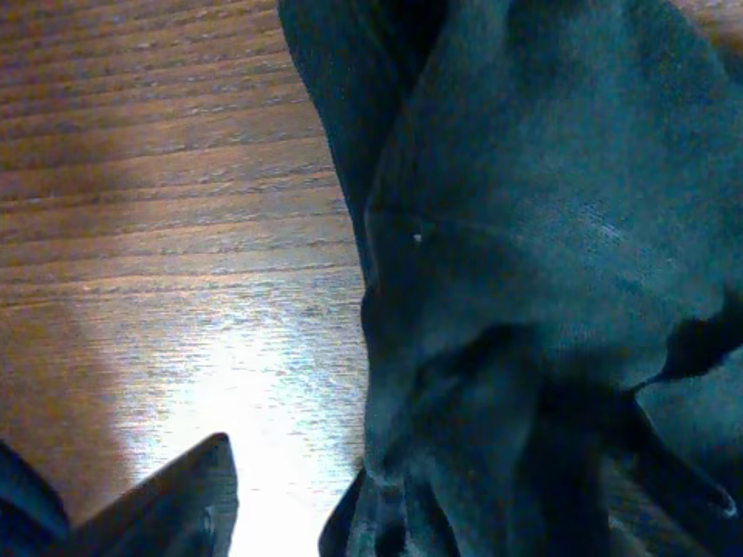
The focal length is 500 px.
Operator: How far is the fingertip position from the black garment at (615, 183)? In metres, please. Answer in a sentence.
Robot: The gap between the jaw tips and the black garment at (615, 183) is about 0.065 m.
